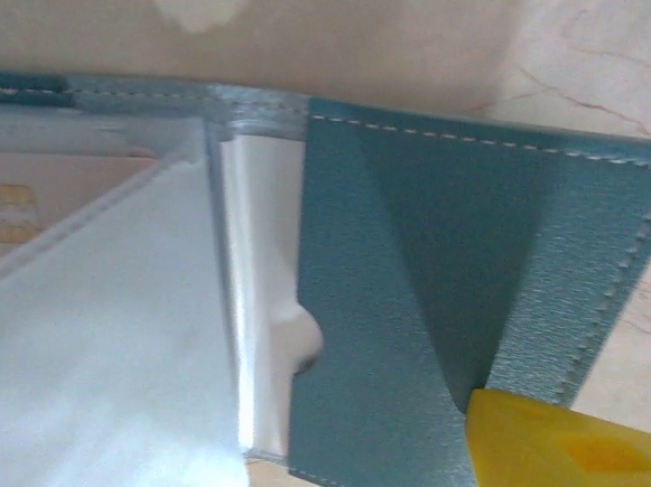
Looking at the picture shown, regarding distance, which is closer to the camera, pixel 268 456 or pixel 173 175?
pixel 173 175

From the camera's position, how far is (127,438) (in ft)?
0.227

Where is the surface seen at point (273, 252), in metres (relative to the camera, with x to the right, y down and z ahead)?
(-0.011, 0.002, 0.091)

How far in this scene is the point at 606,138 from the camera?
0.210ft

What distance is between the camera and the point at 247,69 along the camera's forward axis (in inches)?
3.01

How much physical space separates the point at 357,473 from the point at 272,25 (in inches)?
4.17

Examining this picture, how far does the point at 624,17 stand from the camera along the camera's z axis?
0.074 m

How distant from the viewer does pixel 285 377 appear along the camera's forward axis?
10.6 cm

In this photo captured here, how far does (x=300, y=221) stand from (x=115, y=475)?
51mm

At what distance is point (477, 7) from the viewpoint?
0.073 meters

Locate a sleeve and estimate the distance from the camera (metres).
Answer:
[259,314], 0.099 metres

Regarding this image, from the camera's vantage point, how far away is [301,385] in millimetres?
105

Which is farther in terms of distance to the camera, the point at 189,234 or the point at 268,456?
the point at 268,456

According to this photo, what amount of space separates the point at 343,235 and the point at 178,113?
3.6 centimetres

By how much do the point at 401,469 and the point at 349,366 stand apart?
3.4 cm

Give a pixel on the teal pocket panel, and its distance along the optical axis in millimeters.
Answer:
[436,291], 82 millimeters

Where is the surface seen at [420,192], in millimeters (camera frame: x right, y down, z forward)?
(16, -9, 74)

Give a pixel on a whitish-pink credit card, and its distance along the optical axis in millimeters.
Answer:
(45,203), 75 millimeters

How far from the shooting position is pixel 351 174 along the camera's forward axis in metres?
0.076
